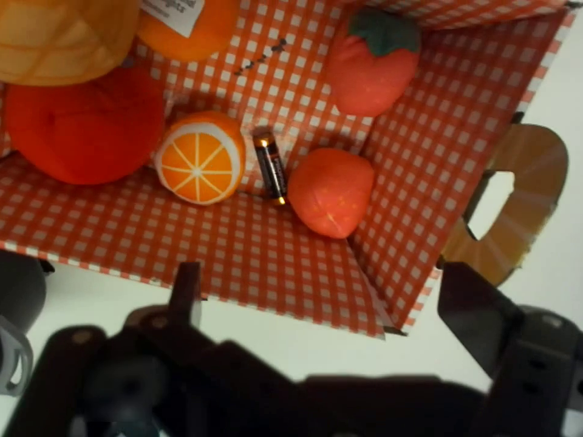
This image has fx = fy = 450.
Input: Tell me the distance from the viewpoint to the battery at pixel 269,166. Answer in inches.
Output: 11.5
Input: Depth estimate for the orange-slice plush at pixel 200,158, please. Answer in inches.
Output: 10.2
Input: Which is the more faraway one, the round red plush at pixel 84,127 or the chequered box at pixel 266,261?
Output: chequered box
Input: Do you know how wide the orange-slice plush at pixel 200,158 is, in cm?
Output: 5.3
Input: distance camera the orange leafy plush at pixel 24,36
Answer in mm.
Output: 150
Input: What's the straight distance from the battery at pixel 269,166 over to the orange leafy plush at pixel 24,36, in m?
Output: 0.173
